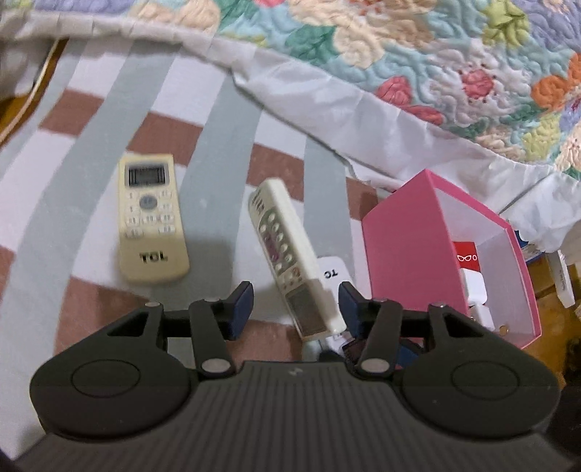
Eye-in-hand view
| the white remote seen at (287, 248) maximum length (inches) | 5 |
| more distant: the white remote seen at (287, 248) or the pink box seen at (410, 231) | pink box |
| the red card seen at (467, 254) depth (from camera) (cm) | 39 |
